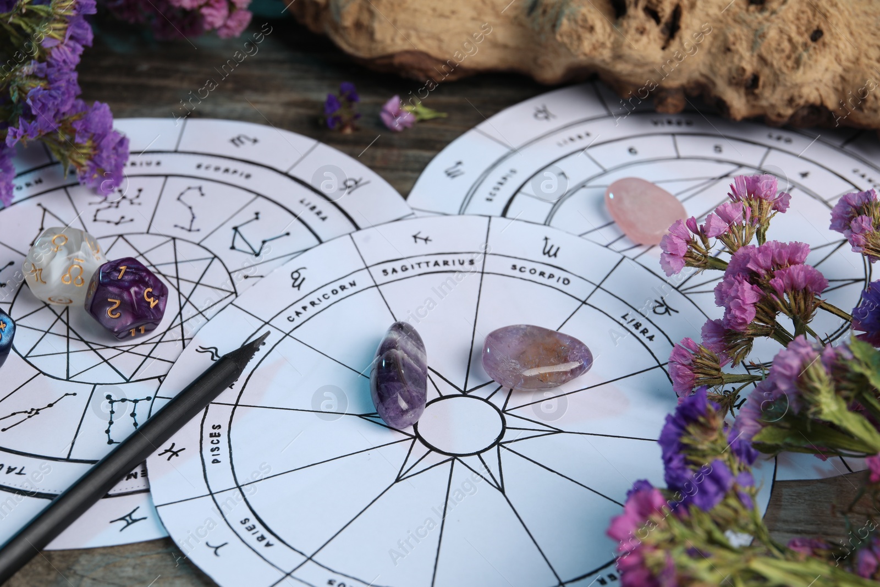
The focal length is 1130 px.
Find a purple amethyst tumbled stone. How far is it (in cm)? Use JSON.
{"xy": [533, 357], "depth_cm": 27.7}
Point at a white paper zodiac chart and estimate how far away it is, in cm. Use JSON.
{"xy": [668, 154], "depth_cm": 35.3}
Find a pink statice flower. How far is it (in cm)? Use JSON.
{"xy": [790, 384], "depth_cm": 23.0}
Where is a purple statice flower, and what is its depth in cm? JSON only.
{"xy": [699, 477], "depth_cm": 22.8}
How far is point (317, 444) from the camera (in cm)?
26.9
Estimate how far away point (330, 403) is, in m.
0.278
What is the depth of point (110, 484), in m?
0.257
